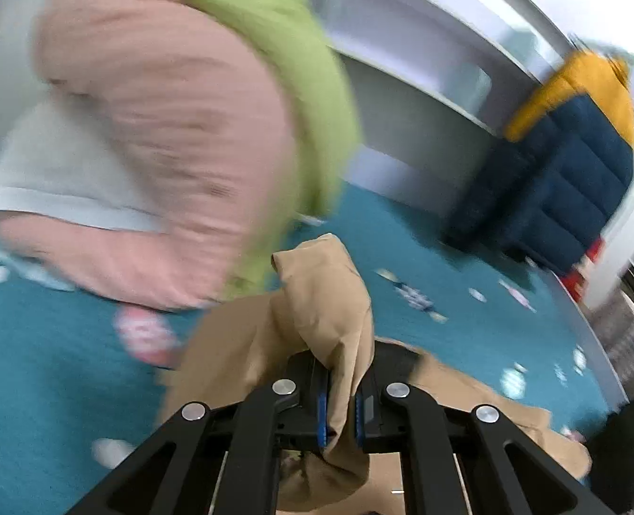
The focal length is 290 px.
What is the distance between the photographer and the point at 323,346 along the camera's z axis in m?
0.09

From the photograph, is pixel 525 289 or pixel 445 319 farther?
pixel 525 289

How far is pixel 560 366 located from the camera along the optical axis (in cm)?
61.6

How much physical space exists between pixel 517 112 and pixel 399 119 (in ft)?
1.24

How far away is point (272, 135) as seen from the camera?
331 millimetres

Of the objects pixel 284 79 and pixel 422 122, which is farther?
pixel 422 122

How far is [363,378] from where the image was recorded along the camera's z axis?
0.279 feet

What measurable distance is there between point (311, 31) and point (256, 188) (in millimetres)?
323

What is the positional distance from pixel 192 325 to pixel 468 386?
48.8 cm

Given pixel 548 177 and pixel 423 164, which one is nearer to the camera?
pixel 548 177

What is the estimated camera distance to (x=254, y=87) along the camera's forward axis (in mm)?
294

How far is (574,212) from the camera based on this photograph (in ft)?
2.08

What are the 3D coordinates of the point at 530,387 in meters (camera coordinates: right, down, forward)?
(0.518, 0.324, 0.515)

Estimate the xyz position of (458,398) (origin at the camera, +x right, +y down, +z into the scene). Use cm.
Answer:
(24.3, 24.8, 41.8)

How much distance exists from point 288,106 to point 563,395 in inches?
37.59

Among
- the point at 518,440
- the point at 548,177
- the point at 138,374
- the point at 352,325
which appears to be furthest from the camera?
the point at 548,177

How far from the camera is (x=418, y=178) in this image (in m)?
0.95

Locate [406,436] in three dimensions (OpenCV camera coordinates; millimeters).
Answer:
(21, 44, 58)

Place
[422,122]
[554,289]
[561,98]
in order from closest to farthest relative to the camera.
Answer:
[561,98] → [422,122] → [554,289]

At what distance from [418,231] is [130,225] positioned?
0.81 metres

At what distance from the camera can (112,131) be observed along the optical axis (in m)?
0.29

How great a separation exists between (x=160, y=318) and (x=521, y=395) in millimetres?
744

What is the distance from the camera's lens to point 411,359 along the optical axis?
1.525ft
